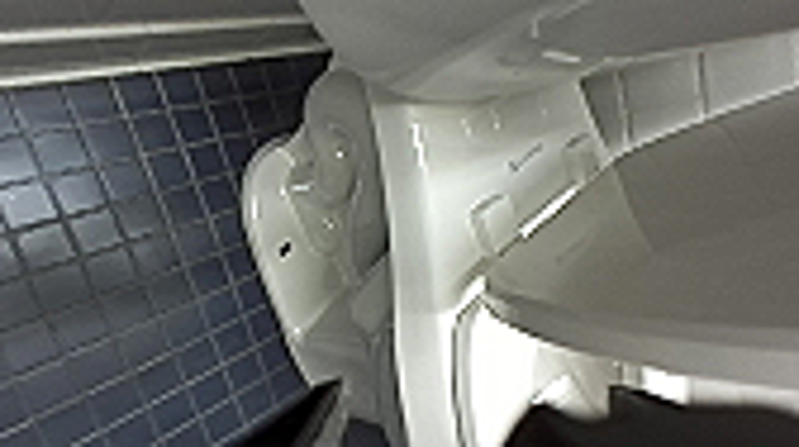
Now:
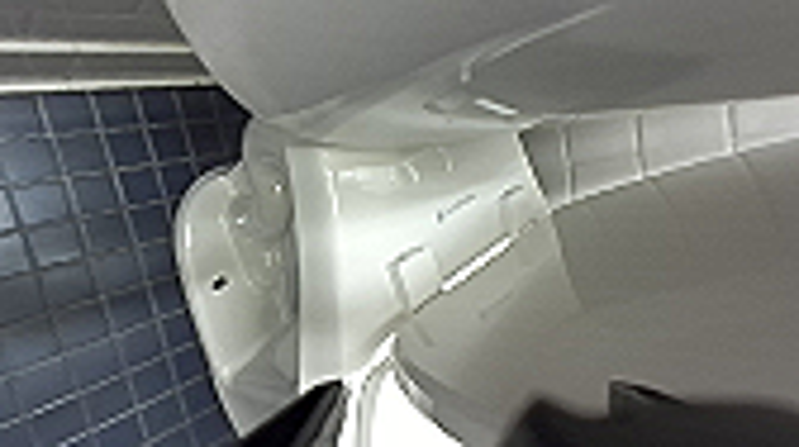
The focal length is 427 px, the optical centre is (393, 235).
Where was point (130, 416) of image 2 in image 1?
[215, 373]
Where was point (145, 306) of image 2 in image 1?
[221, 273]
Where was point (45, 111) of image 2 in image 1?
[119, 94]
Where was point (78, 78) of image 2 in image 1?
[145, 60]
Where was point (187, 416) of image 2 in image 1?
[264, 372]
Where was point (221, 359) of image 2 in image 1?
[291, 319]
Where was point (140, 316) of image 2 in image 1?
[217, 282]
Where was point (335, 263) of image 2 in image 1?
[426, 211]
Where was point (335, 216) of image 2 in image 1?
[421, 167]
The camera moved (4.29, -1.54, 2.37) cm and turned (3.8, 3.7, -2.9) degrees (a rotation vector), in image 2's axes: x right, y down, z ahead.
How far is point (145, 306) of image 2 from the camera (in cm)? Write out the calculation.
Match in image 1: (221, 273)
Lens distortion: small
With the camera's turn undone = (221, 273) rotated by (-3.8, -3.7, 2.9) degrees = (184, 293)
Disparity in x = 184 - 145 = 39 px
Pixels from centre = 184 - 393 = -209 px
Depth = (focal length * move right - pixels from centre * move ahead) / disparity = (427 * 4.29 - (-209) * 2.37) / 39 = (1831.83 - (-495.33)) / 39 = 2327.16 / 39 = 59.7 cm
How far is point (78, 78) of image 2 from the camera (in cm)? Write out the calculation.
Match in image 1: (145, 60)
Lens distortion: small
With the camera's turn undone = (145, 60) rotated by (-3.8, -3.7, 2.9) degrees = (123, 73)
Disparity in x = 123 - 78 = 45 px
Pixels from centre = 123 - 393 = -270 px
Depth = (focal length * move right - pixels from centre * move ahead) / disparity = (427 * 4.29 - (-270) * 2.37) / 45 = (1831.83 - (-639.9)) / 45 = 2471.73 / 45 = 54.9 cm
